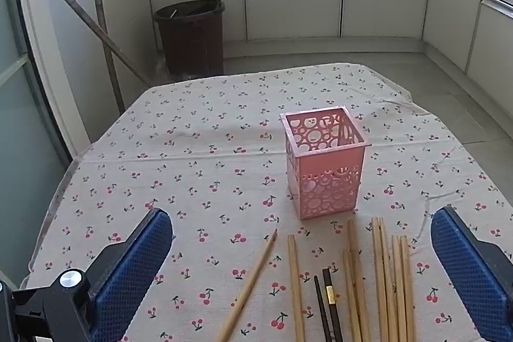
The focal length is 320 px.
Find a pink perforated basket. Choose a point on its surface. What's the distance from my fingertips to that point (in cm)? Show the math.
Where the fingertips would meet: pixel (302, 207), depth: about 13.1 cm
Pink perforated basket: pixel (336, 181), depth: about 33.4 cm
Ahead = object depth - fingertip depth = 33.4 - 13.1 = 20.3 cm
Right of the fingertips: about 3.5 cm
Down from the fingertips: about 2.6 cm
Distance = sqrt(ahead^2 + right^2 + down^2) = sqrt(20.3^2 + 3.5^2 + 2.6^2) = 20.8 cm
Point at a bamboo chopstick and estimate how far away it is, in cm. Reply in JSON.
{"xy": [235, 312], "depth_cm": 25.9}
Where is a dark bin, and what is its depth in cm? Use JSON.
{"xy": [189, 26], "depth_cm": 97.4}
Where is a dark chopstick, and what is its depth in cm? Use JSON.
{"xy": [324, 321], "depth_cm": 25.3}
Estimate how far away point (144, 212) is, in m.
0.356
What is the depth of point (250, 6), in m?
1.240
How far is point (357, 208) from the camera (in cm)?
37.2
